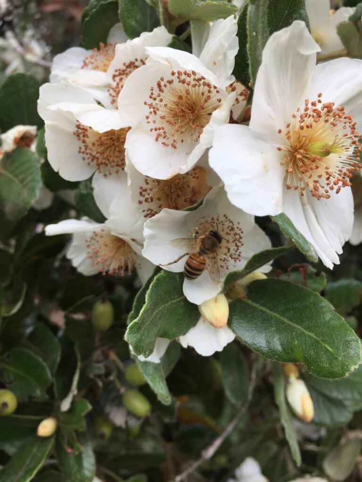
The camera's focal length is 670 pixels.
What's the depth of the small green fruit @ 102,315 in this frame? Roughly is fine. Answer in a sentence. From the look of it, the small green fruit @ 102,315 is 20 centimeters from the camera.
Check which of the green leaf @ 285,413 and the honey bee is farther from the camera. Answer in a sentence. Of the two, the green leaf @ 285,413 and the honey bee, the farther is the green leaf.
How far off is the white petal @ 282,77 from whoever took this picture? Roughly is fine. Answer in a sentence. Looking through the camera, the white petal @ 282,77 is about 14 centimeters away.
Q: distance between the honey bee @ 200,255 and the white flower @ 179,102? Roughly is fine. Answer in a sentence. The honey bee @ 200,255 and the white flower @ 179,102 are 4 centimeters apart.
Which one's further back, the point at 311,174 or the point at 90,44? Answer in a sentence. Of the point at 311,174 and the point at 90,44, the more remote from the camera is the point at 90,44.
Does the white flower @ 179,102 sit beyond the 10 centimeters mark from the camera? Yep
